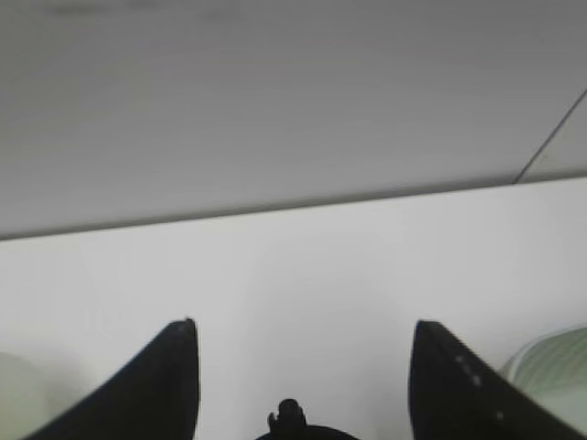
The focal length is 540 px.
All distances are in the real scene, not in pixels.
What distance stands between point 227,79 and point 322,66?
48 mm

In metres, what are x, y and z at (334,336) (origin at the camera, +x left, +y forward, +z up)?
(-0.026, 0.342, -0.073)

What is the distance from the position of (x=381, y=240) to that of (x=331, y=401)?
0.115 m

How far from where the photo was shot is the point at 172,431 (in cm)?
10.0

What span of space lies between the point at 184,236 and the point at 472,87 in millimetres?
202

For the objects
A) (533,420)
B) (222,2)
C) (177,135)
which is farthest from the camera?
(177,135)

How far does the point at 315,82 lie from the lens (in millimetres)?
281

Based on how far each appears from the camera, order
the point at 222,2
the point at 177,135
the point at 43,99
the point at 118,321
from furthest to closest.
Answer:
the point at 118,321 > the point at 177,135 > the point at 43,99 > the point at 222,2

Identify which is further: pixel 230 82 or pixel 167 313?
pixel 167 313

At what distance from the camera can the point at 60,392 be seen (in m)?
0.313

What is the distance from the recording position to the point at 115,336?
331 millimetres

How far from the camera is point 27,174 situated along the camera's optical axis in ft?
0.986

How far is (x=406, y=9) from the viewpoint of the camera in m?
0.252

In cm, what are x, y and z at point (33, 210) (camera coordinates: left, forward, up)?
(15.7, 32.9, 0.6)

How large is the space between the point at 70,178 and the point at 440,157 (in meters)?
0.234

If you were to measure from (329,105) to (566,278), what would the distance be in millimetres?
212

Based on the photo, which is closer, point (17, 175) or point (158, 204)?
point (17, 175)

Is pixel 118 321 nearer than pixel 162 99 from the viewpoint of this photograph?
No

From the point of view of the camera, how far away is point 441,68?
0.291 m

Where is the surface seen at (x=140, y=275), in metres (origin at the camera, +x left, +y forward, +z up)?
(0.098, 0.350, -0.035)

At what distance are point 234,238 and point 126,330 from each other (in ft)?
0.292

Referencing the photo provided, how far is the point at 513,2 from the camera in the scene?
0.260 metres

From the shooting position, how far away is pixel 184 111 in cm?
28.2
